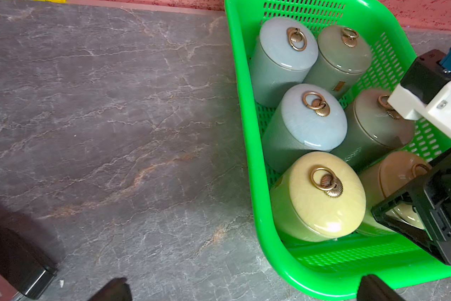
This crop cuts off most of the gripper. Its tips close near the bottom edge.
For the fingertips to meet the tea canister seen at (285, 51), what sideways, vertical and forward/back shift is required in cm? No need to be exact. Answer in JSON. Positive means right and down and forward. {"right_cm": 5, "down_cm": -6, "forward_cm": 24}
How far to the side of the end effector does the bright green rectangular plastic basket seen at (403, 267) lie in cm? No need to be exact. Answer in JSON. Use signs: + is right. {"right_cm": 14}
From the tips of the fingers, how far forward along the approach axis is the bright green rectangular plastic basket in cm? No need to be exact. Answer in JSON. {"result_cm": 8}
